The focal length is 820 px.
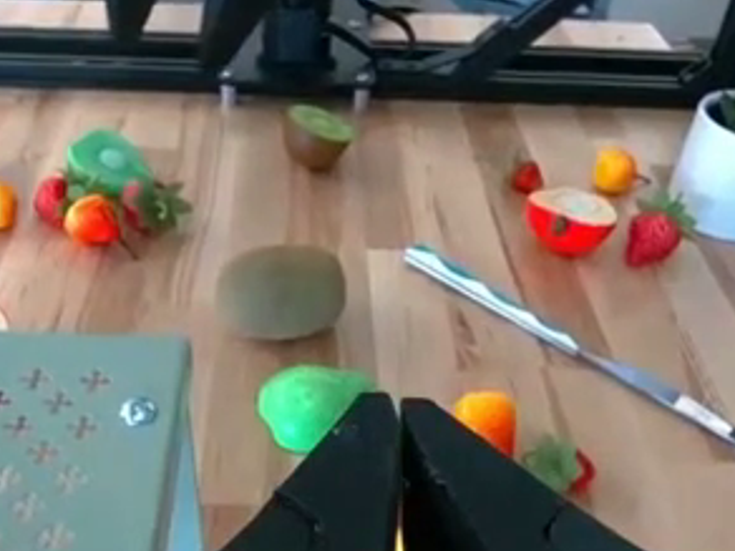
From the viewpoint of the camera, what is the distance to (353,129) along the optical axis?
25.11 inches

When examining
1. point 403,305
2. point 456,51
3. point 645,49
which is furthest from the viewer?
point 645,49

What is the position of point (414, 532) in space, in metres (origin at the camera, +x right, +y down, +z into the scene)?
(0.005, 0.029, 0.091)

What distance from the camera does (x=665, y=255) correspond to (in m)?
0.527

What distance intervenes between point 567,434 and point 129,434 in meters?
0.271

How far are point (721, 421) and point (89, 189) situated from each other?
0.384m

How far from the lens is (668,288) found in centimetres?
51.5

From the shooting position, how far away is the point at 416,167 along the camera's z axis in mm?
602

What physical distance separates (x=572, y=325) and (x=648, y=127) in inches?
10.56

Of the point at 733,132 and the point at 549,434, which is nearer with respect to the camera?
the point at 549,434

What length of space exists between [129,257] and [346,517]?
44.9 cm

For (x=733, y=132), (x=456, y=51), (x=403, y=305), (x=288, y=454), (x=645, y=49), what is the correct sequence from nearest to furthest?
(x=288, y=454)
(x=403, y=305)
(x=733, y=132)
(x=456, y=51)
(x=645, y=49)

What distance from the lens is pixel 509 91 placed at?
687 millimetres

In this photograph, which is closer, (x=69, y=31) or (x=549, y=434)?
(x=549, y=434)

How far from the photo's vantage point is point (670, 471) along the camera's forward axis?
0.402 meters

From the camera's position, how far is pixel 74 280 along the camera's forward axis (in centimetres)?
47.2

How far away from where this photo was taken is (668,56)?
0.734 metres

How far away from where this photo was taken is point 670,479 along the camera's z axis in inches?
15.68

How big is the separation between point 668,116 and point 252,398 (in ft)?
1.493

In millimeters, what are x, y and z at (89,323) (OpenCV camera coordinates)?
(-156, 27, 446)

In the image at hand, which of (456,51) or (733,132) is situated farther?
(456,51)

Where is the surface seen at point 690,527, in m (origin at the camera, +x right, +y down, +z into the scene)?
(0.148, 0.116, 0.377)
